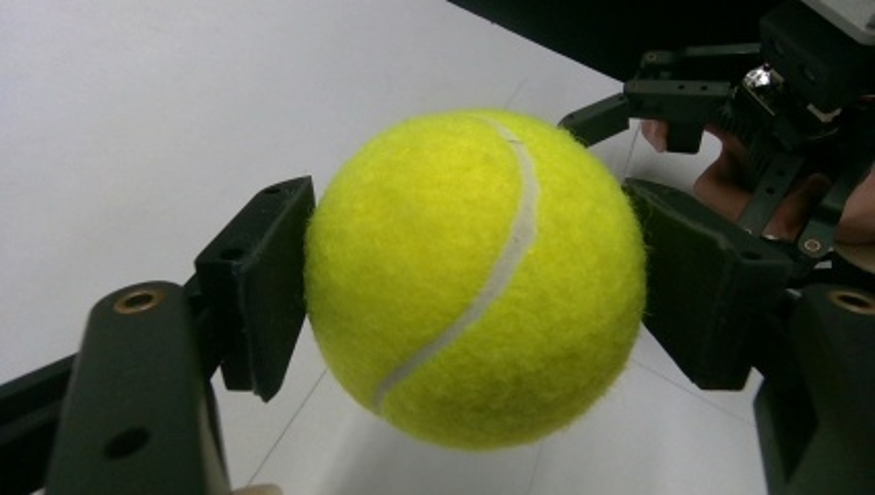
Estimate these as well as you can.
**Question:** In this image, is the yellow-green tennis ball narrower than 3.4 inches? Write 1 for yes and 0 for no.
**Answer:** 1

